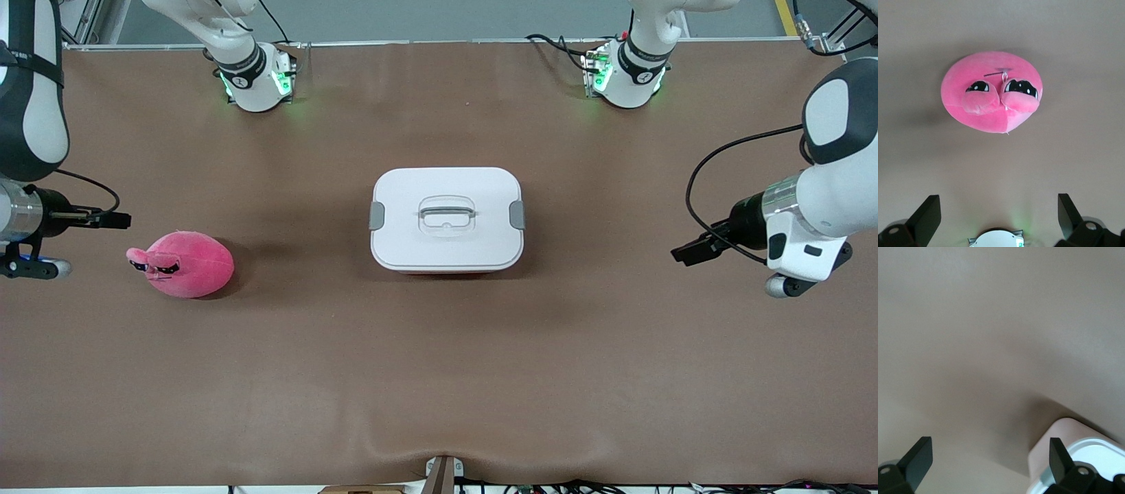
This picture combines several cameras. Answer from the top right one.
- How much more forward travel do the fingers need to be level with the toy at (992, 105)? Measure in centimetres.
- 10 cm ahead.
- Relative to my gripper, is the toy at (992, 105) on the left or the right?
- Should be left.
